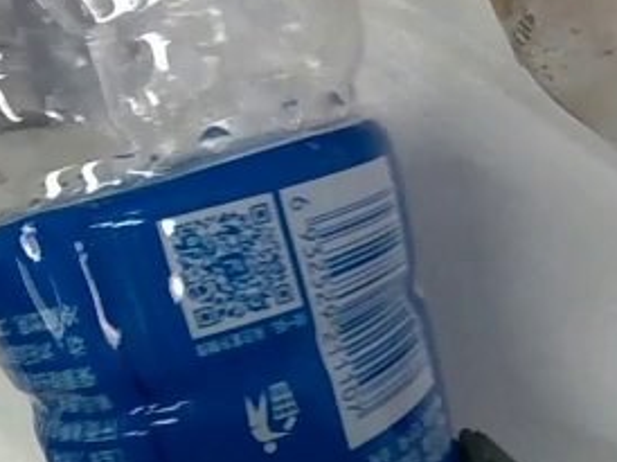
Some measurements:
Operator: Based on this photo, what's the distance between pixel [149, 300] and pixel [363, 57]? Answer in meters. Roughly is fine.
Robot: 0.08 m
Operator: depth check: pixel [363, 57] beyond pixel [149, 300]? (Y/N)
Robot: Y
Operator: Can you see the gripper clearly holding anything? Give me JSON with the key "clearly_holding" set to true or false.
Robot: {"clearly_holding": false}
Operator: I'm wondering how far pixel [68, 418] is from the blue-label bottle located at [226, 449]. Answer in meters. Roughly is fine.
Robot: 0.02 m
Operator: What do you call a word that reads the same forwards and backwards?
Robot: A palindrome
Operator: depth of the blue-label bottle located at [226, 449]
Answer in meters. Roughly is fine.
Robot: 0.10 m
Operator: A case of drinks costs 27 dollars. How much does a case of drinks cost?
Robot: A case of drinks costs 27 dollars.
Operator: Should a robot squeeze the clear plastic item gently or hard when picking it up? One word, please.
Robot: Gently
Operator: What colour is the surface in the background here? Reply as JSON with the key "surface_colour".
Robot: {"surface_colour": "white"}
